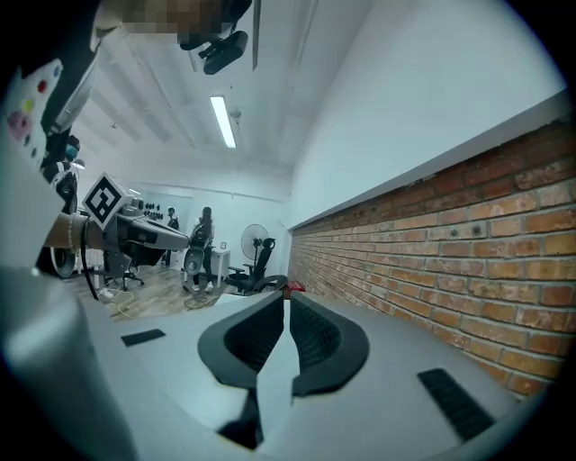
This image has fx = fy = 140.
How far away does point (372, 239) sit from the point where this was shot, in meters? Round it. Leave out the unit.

0.74

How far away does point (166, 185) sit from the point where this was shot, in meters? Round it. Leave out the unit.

3.01

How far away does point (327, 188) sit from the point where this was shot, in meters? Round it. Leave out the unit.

1.18

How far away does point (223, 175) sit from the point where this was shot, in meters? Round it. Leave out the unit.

3.27

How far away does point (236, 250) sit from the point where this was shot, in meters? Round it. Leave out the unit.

3.16

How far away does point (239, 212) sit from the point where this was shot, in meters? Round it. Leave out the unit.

3.27

